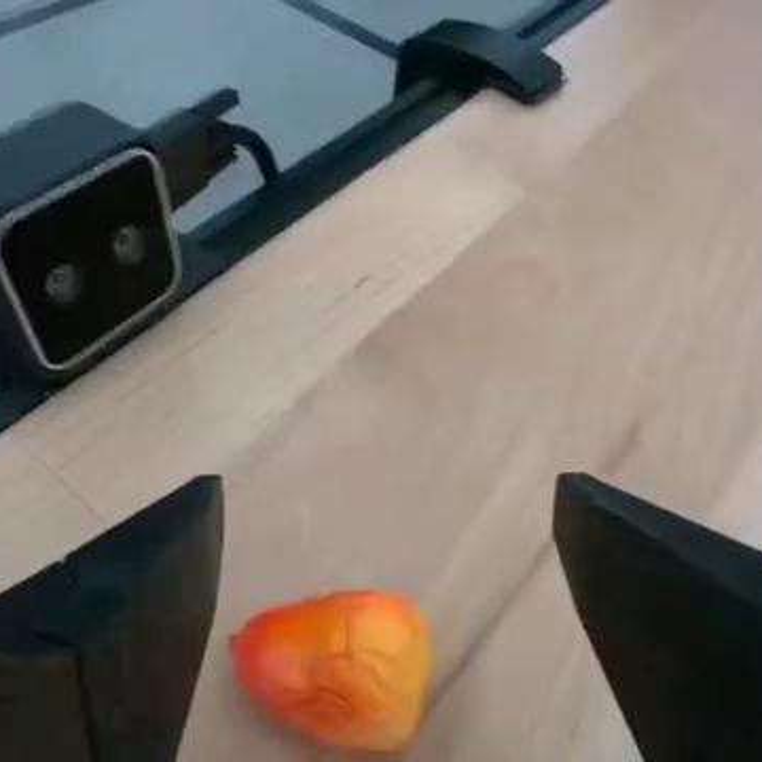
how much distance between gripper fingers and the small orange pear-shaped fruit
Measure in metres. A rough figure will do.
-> 0.03 m
